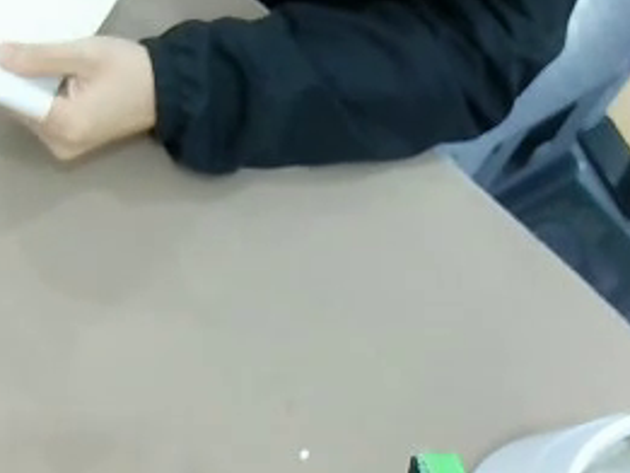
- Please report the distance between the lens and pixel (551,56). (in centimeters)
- 57.9 centimeters
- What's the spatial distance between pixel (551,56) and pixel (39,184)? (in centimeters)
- 34.9 centimeters
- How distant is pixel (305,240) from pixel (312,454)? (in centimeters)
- 13.6 centimeters
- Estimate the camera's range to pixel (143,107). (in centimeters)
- 51.0 centimeters
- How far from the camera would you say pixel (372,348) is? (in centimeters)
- 55.0 centimeters
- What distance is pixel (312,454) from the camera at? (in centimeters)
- 52.0 centimeters
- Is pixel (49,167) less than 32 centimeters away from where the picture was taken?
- No
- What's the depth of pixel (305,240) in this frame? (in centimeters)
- 56.2 centimeters
